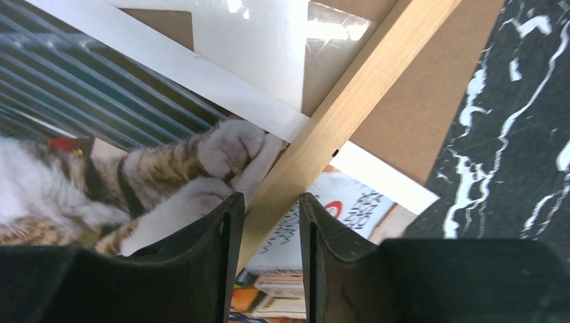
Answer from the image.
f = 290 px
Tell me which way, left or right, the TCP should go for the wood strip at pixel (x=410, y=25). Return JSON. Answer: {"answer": "right"}
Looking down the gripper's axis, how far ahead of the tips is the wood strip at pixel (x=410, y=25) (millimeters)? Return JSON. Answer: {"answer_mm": 42}
